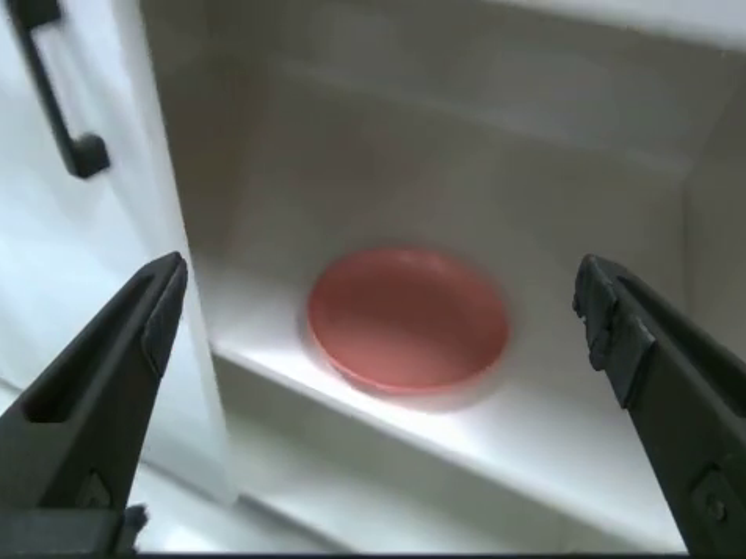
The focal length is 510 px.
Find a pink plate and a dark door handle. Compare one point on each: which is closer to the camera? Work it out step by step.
Pink plate: pixel (408, 318), depth ≈ 42.4 cm
Dark door handle: pixel (80, 165), depth ≈ 27.5 cm
Comparison: 27.5 < 42.4
Closer: dark door handle
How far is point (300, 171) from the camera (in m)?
0.573
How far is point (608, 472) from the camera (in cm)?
35.1
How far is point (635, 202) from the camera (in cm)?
55.9
